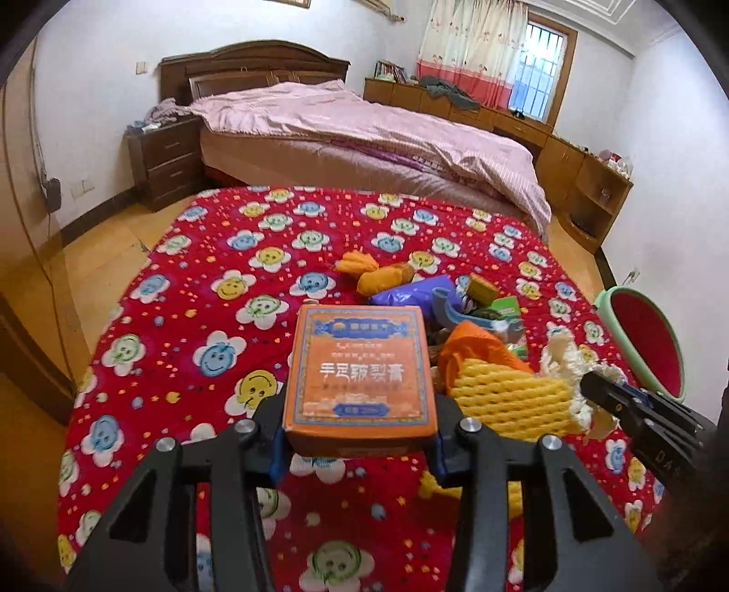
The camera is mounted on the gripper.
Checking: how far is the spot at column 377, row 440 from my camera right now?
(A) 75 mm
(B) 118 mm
A
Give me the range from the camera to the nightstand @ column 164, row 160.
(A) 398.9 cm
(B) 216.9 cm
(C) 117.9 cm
C
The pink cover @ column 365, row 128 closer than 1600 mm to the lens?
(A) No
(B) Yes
B
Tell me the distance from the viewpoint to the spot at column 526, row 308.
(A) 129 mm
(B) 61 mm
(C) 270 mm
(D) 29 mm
C
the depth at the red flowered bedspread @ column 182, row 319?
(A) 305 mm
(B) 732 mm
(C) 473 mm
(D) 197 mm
D
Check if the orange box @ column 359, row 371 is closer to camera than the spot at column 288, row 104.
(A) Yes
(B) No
A
